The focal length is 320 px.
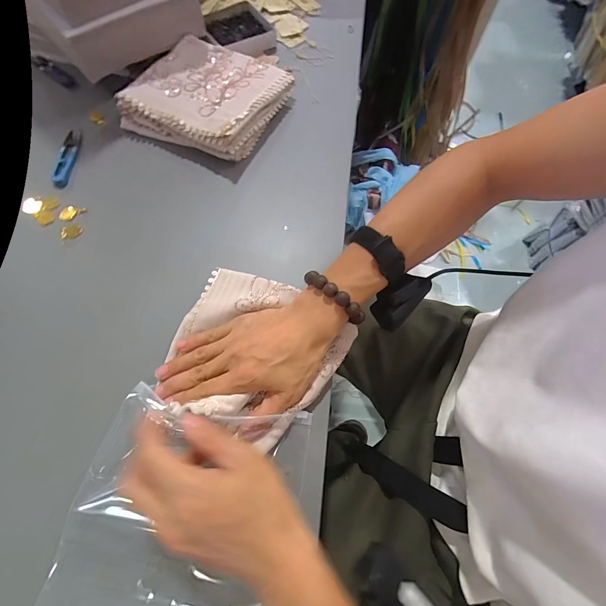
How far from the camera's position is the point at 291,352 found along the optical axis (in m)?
0.307

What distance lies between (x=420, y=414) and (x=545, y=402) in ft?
0.622

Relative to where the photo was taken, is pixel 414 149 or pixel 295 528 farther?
pixel 414 149

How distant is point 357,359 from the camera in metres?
0.475

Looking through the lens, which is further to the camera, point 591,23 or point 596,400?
point 591,23

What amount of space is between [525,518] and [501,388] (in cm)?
11.0

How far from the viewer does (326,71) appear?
0.547m

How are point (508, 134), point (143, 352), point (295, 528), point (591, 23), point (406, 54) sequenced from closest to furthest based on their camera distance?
point (295, 528) → point (508, 134) → point (143, 352) → point (406, 54) → point (591, 23)

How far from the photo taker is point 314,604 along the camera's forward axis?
0.667ft

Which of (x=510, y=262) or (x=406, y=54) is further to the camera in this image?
(x=510, y=262)

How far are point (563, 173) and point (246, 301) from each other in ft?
0.979

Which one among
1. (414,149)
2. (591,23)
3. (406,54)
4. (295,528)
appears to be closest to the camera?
(295,528)

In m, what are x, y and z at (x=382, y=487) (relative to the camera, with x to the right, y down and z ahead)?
(0.107, 0.249, 0.430)

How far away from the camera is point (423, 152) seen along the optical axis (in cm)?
118.2

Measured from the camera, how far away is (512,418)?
28.7cm

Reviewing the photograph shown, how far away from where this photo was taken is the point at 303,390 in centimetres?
31.7

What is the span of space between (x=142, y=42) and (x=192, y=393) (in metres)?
0.522

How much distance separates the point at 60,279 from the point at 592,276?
0.554 m

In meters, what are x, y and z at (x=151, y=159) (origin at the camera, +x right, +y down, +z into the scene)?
(-0.223, -0.211, 0.470)

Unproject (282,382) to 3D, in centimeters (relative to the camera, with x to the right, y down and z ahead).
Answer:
(-1.9, 7.6, 30.5)

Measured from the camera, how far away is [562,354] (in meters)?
0.263

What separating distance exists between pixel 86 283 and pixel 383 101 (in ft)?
3.588

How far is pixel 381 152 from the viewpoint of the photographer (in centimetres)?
104.4
